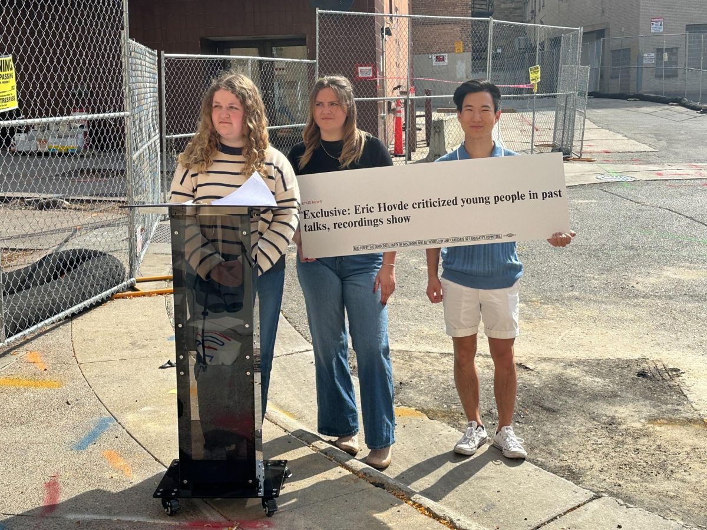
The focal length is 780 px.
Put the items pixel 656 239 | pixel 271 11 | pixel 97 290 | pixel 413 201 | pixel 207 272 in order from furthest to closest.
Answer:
pixel 271 11 > pixel 656 239 > pixel 97 290 > pixel 413 201 > pixel 207 272

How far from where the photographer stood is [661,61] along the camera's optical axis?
3619 cm

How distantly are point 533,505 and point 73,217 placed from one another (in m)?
8.63

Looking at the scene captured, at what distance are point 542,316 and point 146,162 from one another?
4909 mm

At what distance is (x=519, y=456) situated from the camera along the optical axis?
406cm

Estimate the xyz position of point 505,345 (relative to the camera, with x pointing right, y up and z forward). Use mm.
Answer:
(794, -419, 4047)

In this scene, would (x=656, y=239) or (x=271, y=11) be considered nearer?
(x=656, y=239)

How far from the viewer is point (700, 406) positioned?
15.7ft

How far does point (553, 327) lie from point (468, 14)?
31.1 metres

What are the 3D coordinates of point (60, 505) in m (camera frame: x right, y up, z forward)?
(-1.28, -1.05, 3.38)

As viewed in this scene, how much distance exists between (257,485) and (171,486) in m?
0.37

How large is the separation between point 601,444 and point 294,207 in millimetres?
2234

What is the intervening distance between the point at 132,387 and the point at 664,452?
3.10 metres

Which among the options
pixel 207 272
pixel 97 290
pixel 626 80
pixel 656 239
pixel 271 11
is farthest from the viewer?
pixel 626 80

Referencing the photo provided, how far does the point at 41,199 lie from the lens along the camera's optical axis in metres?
11.7

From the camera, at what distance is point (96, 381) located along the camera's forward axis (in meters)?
4.82

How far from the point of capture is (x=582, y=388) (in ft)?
16.7

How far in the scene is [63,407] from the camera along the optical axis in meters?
4.43

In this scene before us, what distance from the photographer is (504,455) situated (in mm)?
4117

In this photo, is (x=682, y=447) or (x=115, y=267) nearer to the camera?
(x=682, y=447)

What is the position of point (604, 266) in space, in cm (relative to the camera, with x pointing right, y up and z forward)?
(266, -2, 821)

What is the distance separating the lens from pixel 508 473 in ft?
13.0

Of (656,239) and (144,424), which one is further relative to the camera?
(656,239)
